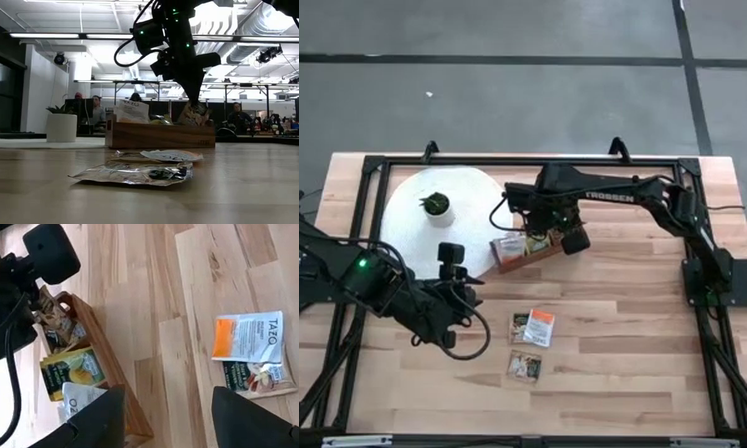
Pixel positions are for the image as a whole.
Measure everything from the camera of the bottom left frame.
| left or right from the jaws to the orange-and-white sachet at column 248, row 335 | right |
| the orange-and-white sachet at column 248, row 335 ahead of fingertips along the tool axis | 10.2 in |
